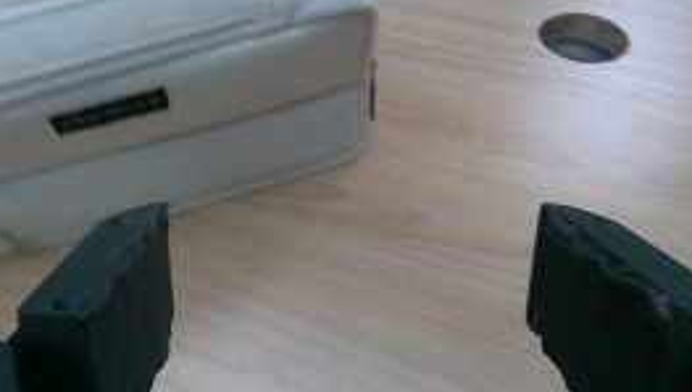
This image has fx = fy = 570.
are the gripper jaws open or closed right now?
The gripper jaws are open, with a wide gap between them.
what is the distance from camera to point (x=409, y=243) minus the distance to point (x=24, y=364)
Around 0.183 m deeper.
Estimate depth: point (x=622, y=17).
Depth: 0.356 m.
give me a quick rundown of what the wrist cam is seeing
A pale, soft-looking case with a small dark label sits at the upper left of a light wood surface. There's a round hole in the surface at the upper right. Two dark gripper fingers come in from the lower left and lower right, with nothing between them but the bare surface.
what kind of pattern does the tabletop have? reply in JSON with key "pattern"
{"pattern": "wood grain"}
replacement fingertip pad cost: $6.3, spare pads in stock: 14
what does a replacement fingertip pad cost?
$6.3 per pad
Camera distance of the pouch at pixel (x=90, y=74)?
Approximately 0.186 m.
